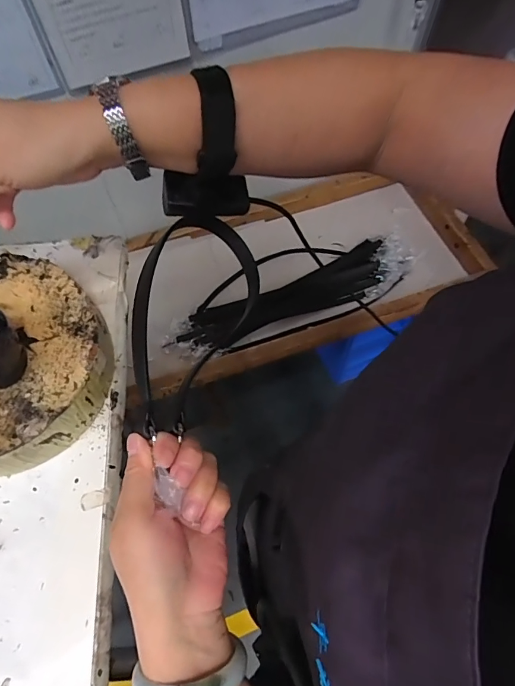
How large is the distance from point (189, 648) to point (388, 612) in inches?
4.80

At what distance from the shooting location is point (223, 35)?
73.0cm

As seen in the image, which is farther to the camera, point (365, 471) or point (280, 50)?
point (280, 50)

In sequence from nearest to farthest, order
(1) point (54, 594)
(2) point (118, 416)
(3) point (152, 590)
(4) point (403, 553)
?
(4) point (403, 553), (3) point (152, 590), (1) point (54, 594), (2) point (118, 416)

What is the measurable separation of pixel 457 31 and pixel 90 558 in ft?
4.578

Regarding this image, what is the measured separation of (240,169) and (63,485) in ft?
0.988

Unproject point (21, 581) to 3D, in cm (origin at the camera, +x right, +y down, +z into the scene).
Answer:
(-19.0, 19.4, 30.6)

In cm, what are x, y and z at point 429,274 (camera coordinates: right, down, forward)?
(39.4, -14.8, 98.9)

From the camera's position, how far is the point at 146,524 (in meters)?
0.221

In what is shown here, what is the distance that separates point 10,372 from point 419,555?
1.035 ft

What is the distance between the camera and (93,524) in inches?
12.90

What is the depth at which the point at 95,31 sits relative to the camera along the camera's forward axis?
25.37 inches

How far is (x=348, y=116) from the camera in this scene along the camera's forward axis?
0.999 ft

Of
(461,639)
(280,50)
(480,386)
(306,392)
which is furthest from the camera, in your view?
(306,392)

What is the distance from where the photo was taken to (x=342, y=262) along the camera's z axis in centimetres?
99.3

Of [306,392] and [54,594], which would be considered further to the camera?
[306,392]

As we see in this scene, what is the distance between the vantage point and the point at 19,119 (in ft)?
0.851

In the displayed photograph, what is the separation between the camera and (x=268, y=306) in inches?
37.62

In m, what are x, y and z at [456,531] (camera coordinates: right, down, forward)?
(0.066, 0.064, 0.136)

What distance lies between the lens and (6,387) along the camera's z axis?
0.327 meters

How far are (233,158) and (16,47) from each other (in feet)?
1.812

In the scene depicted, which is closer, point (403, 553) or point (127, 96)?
point (403, 553)

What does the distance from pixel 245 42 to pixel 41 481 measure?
2.533ft
